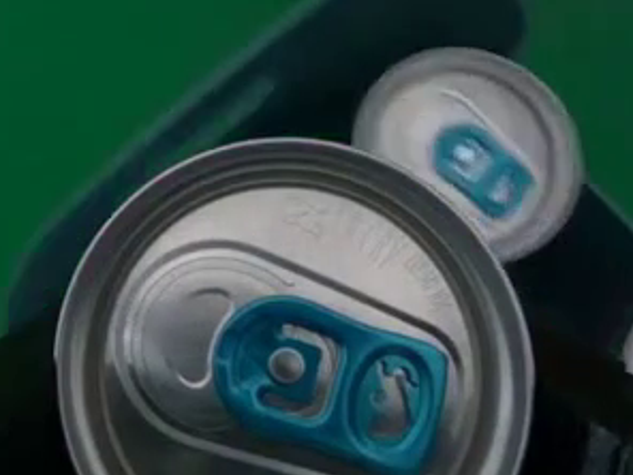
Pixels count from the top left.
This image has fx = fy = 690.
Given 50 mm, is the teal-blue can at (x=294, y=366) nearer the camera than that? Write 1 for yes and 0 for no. 0
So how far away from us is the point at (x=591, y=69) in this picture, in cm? About 34.3 cm.
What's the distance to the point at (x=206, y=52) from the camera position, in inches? About 12.2 in.
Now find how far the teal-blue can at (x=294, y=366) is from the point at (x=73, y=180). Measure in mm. About 244 mm.
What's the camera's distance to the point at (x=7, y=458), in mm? About 60 mm.
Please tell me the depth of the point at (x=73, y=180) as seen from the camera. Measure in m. About 0.294 m.
